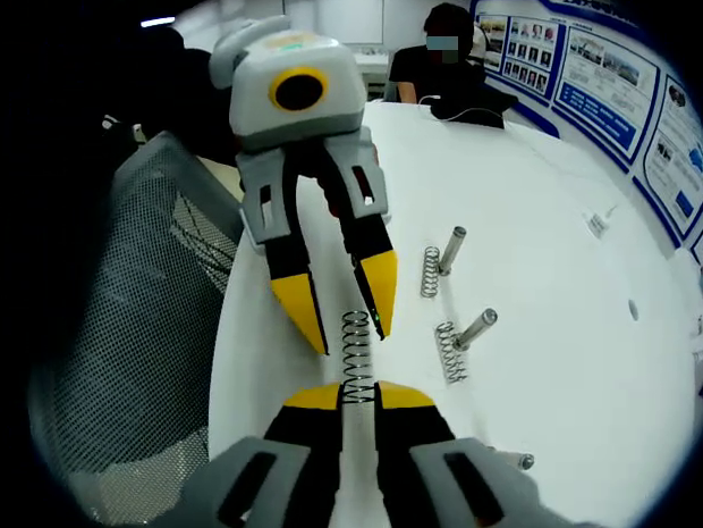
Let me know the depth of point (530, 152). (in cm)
Roughly 42.9 cm.

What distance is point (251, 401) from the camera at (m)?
Maybe 0.159 m.

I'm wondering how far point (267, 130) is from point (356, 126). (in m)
Somewhere around 0.054 m.

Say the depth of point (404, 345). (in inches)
I'd say 7.3 in.

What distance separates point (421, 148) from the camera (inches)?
It's roughly 15.3 in from the lens.

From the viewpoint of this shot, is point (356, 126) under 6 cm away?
no

